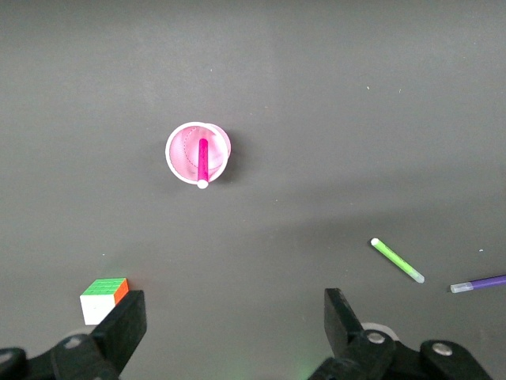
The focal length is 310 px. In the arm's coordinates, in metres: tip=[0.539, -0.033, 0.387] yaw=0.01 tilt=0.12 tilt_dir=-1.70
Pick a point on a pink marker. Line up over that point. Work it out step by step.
Pink marker: pixel (202, 177)
Where the gripper would land: (253, 183)
Error right in the image ≈ -0.070 m
Error up in the image ≈ 0.028 m
Image right, in the arm's axes = (cos(yaw), sin(yaw)) = (cos(0.01), sin(0.01)) = (1.000, 0.010)
Image up, in the arm's axes = (-sin(yaw), cos(yaw)) = (-0.010, 1.000)
Move = error right × image right + error up × image up = -0.070 × (1.000, 0.010) + 0.028 × (-0.010, 1.000) = (-0.070, 0.027) m
New position = tip + move = (0.539, -0.033) + (-0.070, 0.027) = (0.469, -0.006) m
Length of the move = √((-0.070)² + 0.027²) = 0.075 m
Already lined up (within 0.02 m)? 0.075 ≥ 0.02, so no
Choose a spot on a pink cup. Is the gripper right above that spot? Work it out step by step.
Pink cup: pixel (182, 150)
Where the gripper would land: (253, 183)
Error right in the image ≈ -0.116 m
Error up in the image ≈ 0.062 m
Image right, in the arm's axes = (cos(yaw), sin(yaw)) = (cos(0.01), sin(0.01)) = (1.000, 0.010)
Image up, in the arm's axes = (-sin(yaw), cos(yaw)) = (-0.010, 1.000)
Move = error right × image right + error up × image up = -0.116 × (1.000, 0.010) + 0.062 × (-0.010, 1.000) = (-0.117, 0.061) m
New position = tip + move = (0.539, -0.033) + (-0.117, 0.061) = (0.422, 0.028) m
Length of the move = √((-0.117)² + 0.061²) = 0.132 m
Lined up (within 0.02 m)? 0.132 ≥ 0.02, so no
